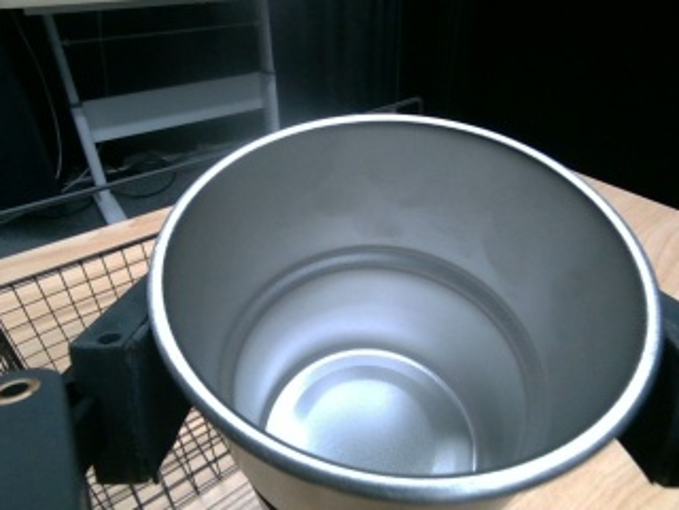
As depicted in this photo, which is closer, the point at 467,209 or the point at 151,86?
the point at 467,209

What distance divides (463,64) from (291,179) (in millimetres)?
1527

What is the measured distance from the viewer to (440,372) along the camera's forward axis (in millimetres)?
118

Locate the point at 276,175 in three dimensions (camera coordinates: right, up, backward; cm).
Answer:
(-1.2, 1.5, -8.6)

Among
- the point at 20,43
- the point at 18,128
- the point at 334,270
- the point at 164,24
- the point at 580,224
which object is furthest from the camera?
the point at 164,24

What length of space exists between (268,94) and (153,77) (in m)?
0.472

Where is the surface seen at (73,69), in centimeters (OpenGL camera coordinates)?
(-98.1, 68.4, -167.6)

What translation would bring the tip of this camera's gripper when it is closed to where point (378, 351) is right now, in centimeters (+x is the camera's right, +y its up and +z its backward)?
(0.2, -1.8, -0.9)

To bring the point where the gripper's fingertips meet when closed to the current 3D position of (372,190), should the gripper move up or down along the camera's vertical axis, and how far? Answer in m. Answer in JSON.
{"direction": "up", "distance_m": 0.021}

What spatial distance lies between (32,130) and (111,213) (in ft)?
1.260

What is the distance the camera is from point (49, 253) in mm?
419

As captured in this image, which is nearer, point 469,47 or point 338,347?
point 338,347

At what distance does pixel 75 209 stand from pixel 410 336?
1913mm

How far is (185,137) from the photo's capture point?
7.118 feet

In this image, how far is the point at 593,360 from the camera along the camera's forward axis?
72 millimetres

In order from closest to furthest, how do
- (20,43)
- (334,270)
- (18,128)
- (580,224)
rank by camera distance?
(580,224), (334,270), (18,128), (20,43)

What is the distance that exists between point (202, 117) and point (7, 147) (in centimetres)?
67.3

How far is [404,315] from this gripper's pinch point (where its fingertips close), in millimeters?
11

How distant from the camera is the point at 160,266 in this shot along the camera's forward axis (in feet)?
0.210

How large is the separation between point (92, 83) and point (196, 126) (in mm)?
512

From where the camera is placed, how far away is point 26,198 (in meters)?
1.459

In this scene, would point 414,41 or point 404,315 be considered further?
point 414,41

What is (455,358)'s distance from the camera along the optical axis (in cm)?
11.3

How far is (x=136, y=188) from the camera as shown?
1829 millimetres

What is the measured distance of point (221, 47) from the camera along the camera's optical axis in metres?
1.982

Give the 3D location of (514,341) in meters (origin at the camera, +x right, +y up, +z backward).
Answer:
(0.036, -0.018, -0.096)

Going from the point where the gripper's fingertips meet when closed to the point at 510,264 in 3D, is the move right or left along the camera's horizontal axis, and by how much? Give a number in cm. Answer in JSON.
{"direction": "right", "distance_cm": 2.6}
